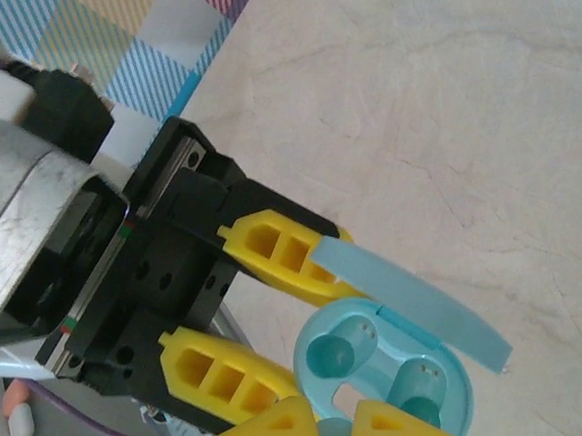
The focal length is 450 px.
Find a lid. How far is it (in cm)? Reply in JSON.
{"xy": [418, 301], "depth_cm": 10.3}
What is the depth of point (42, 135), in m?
0.096
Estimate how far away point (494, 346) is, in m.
0.102
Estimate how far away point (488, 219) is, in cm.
32.7
